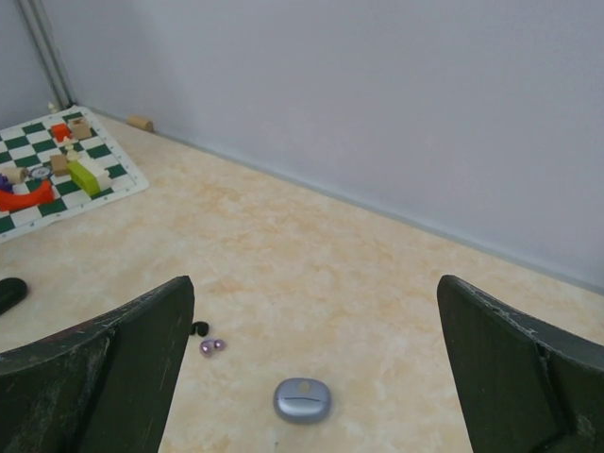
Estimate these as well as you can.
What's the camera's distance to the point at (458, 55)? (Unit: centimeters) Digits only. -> 51.5
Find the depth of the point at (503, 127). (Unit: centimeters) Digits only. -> 54.4
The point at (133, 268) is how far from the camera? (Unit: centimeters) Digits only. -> 59.6
